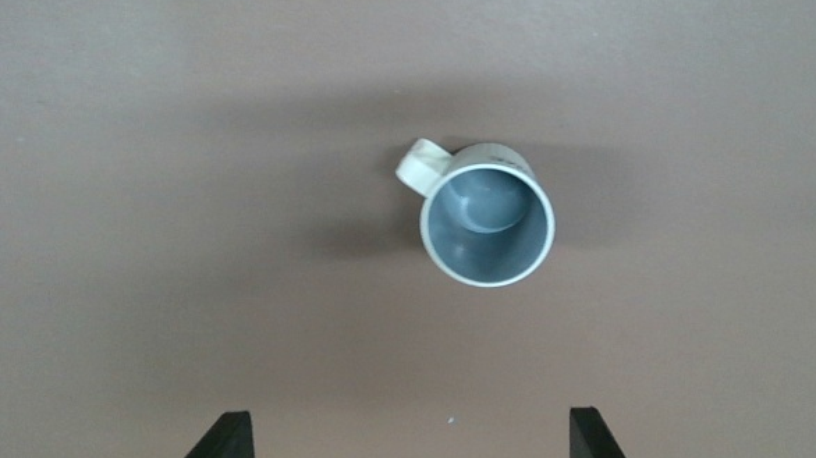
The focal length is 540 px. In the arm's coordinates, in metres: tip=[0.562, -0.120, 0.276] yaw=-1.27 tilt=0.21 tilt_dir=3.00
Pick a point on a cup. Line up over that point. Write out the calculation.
Cup: at (488, 215)
Going straight down, the gripper lands at: (462, 193)
Gap right in the image ≈ 0.021 m
Gap up in the image ≈ -0.018 m
Image right, in the arm's axes = (cos(yaw), sin(yaw)) = (cos(-1.27), sin(-1.27)) = (0.296, -0.955)
Image up, in the arm's axes = (-sin(yaw), cos(yaw)) = (0.955, 0.296)
Move = gap right · image right + gap up · image up = 0.021 · (0.296, -0.955) + (-0.018) · (0.955, 0.296) = (-0.011, -0.025) m
Goal = tip + move = (0.562, -0.120) + (-0.011, -0.025) = (0.551, -0.145) m
Length of the move = √((-0.011)² + (-0.025)²) = 0.027 m
Already lined up (within 0.02 m)? 0.027 ≥ 0.02, so no
